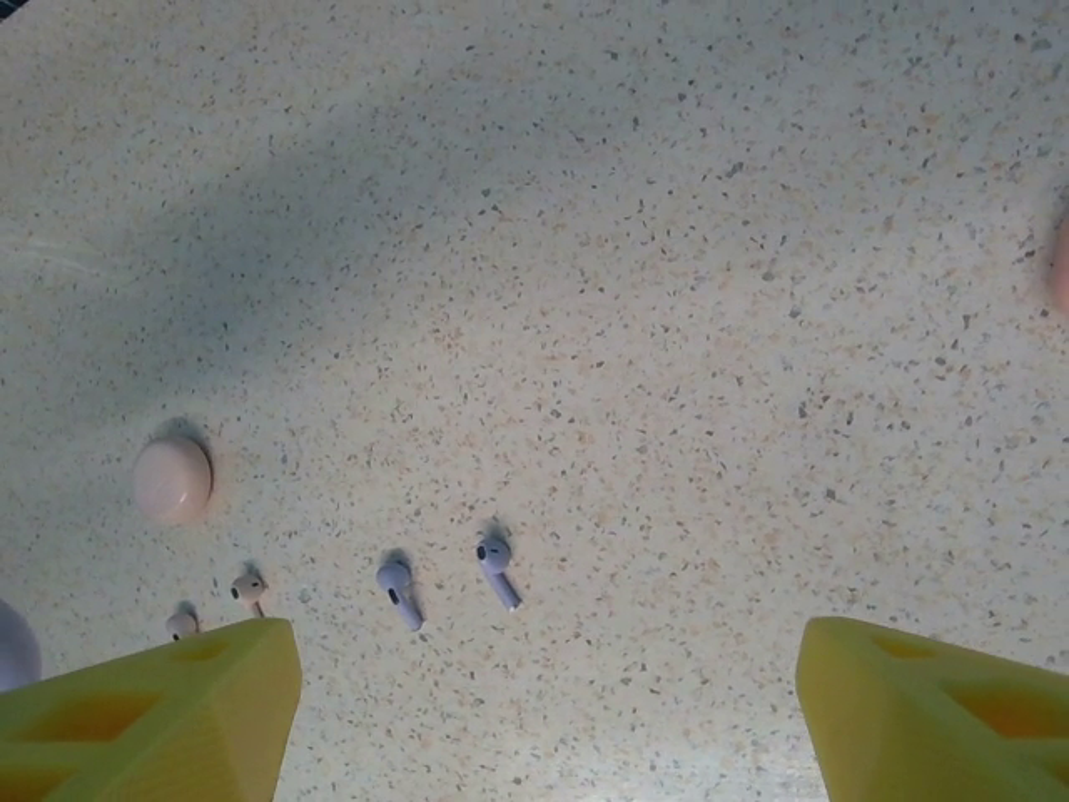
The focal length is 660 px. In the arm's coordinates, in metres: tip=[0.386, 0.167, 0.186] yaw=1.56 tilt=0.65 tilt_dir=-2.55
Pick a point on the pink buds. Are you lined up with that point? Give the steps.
Pink buds: pixel (249, 587)
Spot straight below the gripper: (723, 523)
Offset right in the picture ≈ -0.238 m
Offset up in the picture ≈ -0.041 m
Picture right, in the arm's axes = (cos(yaw), sin(yaw)) = (cos(1.56), sin(1.56)) = (0.011, 1.000)
Picture up, in the arm's axes = (-sin(yaw), cos(yaw)) = (-1.000, 0.011)
Move = offset right × picture right + offset up × picture up = -0.238 × (0.011, 1.000) + (-0.041) × (-1.000, 0.011) = (0.038, -0.238) m
Goal = tip + move = (0.386, 0.167) + (0.038, -0.238) = (0.424, -0.071) m
Distance to move = √(0.038² + (-0.238)²) = 0.241 m
Lined up (within 0.02 m)? 0.241 ≥ 0.02, so no
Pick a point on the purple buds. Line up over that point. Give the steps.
Purple buds: pixel (396, 590)
Spot straight below the gripper: (723, 523)
Offset right in the picture ≈ -0.144 m
Offset up in the picture ≈ -0.034 m
Picture right, in the arm's axes = (cos(yaw), sin(yaw)) = (cos(1.56), sin(1.56)) = (0.011, 1.000)
Picture up, in the arm's axes = (-sin(yaw), cos(yaw)) = (-1.000, 0.011)
Move = offset right × picture right + offset up × picture up = -0.144 × (0.011, 1.000) + (-0.034) × (-1.000, 0.011) = (0.032, -0.144) m
Goal = tip + move = (0.386, 0.167) + (0.032, -0.144) = (0.418, 0.023) m
Distance to move = √(0.032² + (-0.144)²) = 0.148 m
Lined up to begin with (within 0.02 m)? 0.148 ≥ 0.02, so no
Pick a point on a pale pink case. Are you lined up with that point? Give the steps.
Pale pink case: pixel (172, 480)
Spot straight below the gripper: (723, 523)
Offset right in the picture ≈ -0.283 m
Offset up in the picture ≈ 0.015 m
Picture right, in the arm's axes = (cos(yaw), sin(yaw)) = (cos(1.56), sin(1.56)) = (0.011, 1.000)
Picture up, in the arm's axes = (-sin(yaw), cos(yaw)) = (-1.000, 0.011)
Move = offset right × picture right + offset up × picture up = -0.283 × (0.011, 1.000) + 0.015 × (-1.000, 0.011) = (-0.018, -0.283) m
Goal = tip + move = (0.386, 0.167) + (-0.018, -0.283) = (0.368, -0.116) m
Distance to move = √((-0.018)² + (-0.283)²) = 0.284 m
Lined up (within 0.02 m)? 0.284 ≥ 0.02, so no
